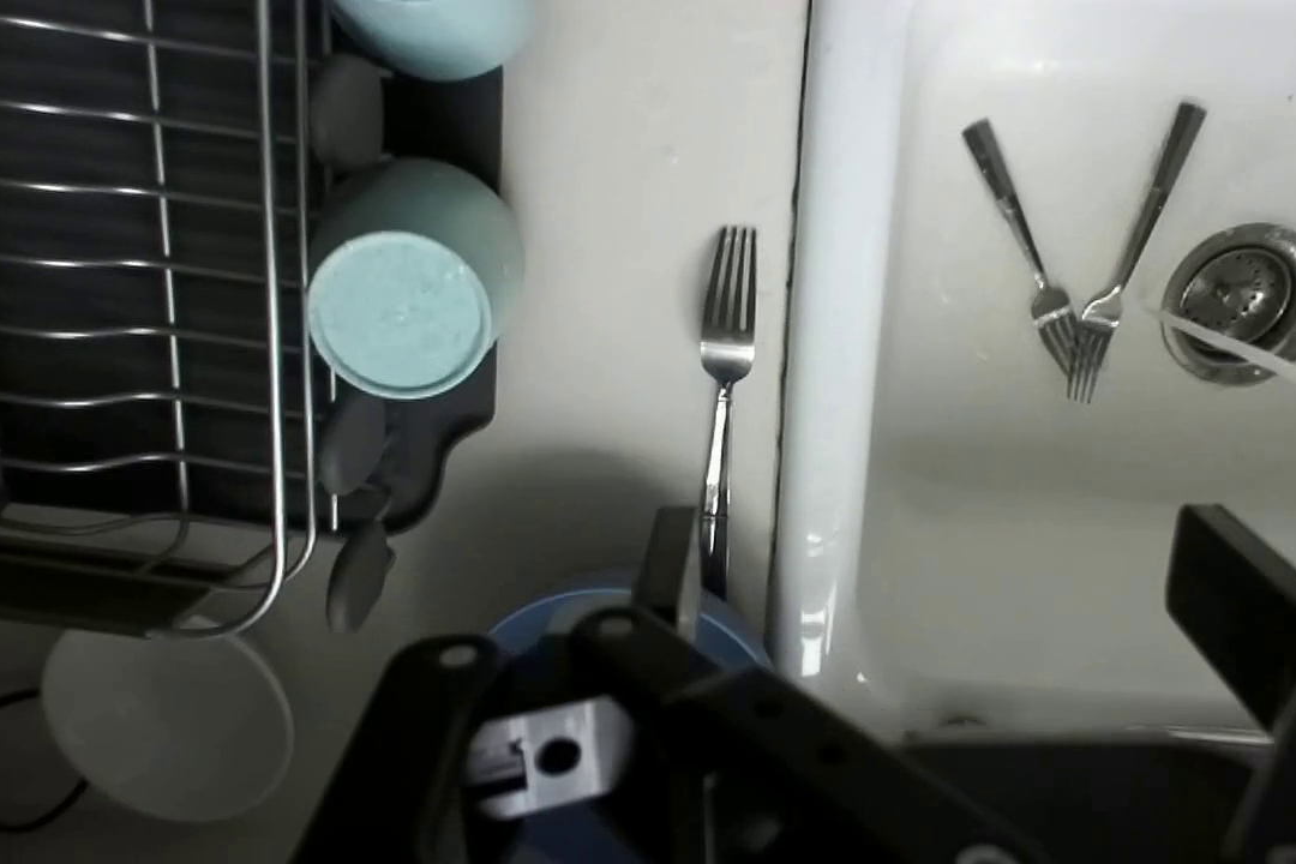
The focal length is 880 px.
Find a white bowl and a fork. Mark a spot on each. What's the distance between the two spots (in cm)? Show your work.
White bowl: pixel (166, 726), depth ≈ 49.8 cm
Fork: pixel (726, 319), depth ≈ 42.4 cm
Offset across the image ≈ 38.9 cm
Depth offset = 49.8 - 42.4 = 7.4 cm
Total distance = sqrt(offset across the image^2 + depth offset^2) = sqrt(38.9^2 + 7.4^2) = 39.6 cm
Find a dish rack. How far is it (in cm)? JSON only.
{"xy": [166, 257], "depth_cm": 38.6}
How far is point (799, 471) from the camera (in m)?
0.45
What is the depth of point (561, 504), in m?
0.47
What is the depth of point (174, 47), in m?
0.36
